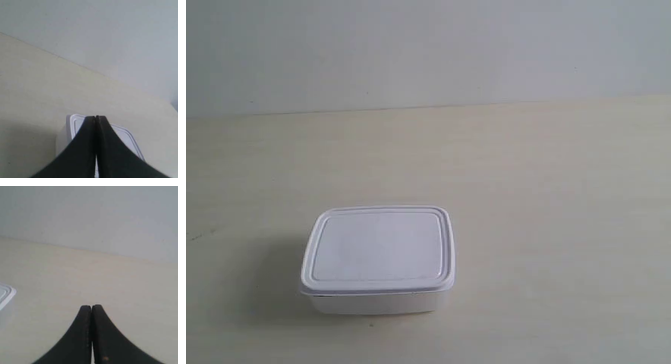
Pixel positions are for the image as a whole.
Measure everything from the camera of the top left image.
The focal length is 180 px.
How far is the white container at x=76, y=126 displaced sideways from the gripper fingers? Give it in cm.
To line the gripper up with the white container at x=76, y=126, it needs to move 3.4 centimeters to the left.
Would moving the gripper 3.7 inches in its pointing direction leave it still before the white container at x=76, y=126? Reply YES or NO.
YES
